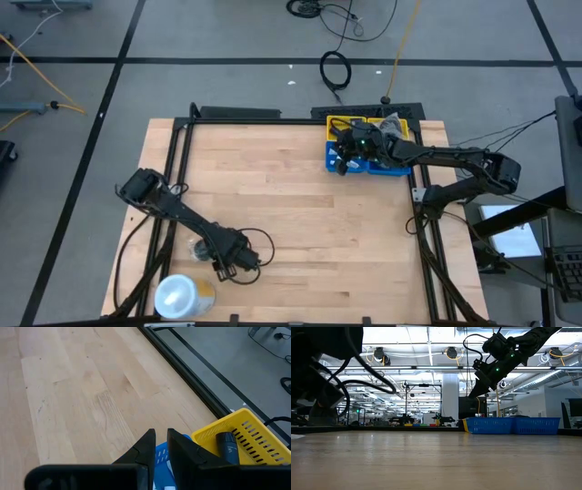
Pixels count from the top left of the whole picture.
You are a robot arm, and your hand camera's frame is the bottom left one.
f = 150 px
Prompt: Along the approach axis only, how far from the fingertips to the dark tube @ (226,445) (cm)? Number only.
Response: 9.0

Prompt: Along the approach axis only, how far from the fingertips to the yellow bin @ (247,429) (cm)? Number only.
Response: 10.7

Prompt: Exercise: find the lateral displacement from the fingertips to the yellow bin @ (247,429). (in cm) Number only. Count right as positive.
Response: 14.8

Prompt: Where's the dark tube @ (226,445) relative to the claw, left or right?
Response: right

